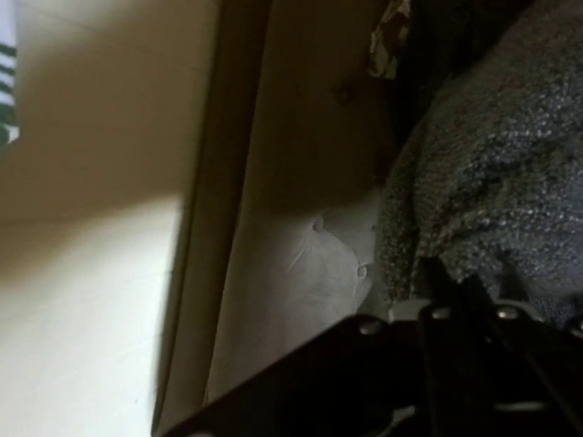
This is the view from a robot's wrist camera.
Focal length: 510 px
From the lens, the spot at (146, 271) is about 24.0 in away.
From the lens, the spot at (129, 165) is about 21.5 in away.
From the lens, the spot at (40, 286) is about 19.0 in away.
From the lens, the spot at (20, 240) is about 17.8 in away.
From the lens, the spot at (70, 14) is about 17.7 in away.
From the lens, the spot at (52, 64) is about 17.5 in away.
